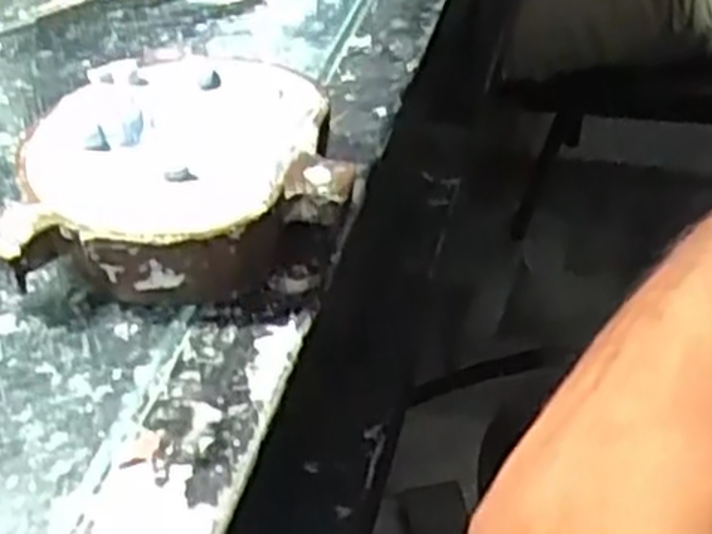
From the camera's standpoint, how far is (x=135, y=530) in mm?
227

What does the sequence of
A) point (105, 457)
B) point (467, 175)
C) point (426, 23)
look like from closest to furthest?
point (105, 457) < point (426, 23) < point (467, 175)

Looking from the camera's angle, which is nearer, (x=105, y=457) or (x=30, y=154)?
(x=105, y=457)

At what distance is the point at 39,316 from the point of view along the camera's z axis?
0.922 ft

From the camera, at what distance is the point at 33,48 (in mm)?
414

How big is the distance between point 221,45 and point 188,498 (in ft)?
0.759

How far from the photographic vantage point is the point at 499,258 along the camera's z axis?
1.214 meters

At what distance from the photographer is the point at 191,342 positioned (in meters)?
0.273

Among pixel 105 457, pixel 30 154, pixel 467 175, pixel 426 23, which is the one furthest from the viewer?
pixel 467 175

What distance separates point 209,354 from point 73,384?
0.119 ft

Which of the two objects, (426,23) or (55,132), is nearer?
(55,132)

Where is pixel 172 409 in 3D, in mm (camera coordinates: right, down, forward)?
(-47, 36, 255)

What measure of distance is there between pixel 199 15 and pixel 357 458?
0.650 ft

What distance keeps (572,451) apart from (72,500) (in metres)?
0.117

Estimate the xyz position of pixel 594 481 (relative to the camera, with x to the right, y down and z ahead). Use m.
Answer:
(0.042, 0.038, 0.181)

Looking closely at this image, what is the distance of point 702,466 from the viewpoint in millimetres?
172

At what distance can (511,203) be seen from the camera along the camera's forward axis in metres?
1.163

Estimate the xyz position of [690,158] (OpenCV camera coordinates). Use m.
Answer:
(0.561, -0.182, 1.725)

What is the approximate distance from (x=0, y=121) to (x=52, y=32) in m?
0.068

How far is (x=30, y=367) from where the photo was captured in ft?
0.868

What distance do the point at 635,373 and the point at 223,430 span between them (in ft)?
0.339

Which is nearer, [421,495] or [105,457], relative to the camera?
[105,457]

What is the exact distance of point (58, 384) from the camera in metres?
0.261
